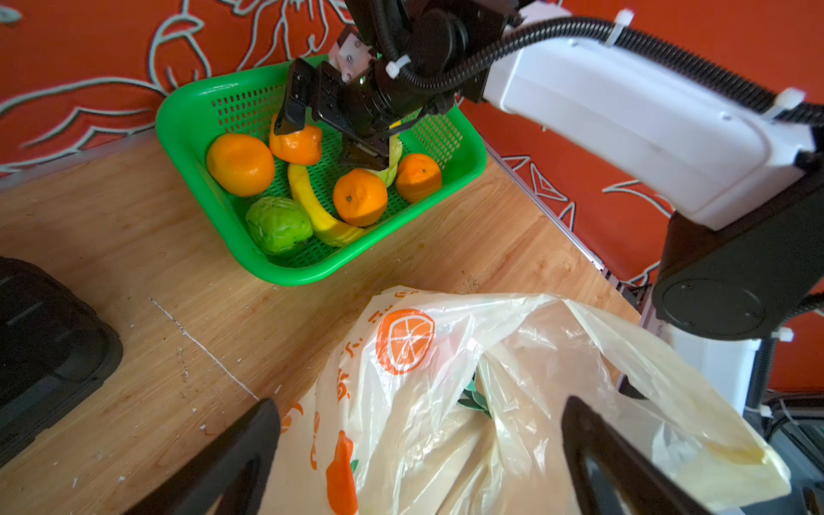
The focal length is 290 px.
Q: Which side of the banana at pixel column 333, row 231 is its near side to the gripper, left or right, as the camera sees it?
A: left
B: right
A: B
Q: To look directly at the basket at pixel column 233, row 102, should a person sharing the camera's viewpoint turn left or right?
A: left
B: right
A: A
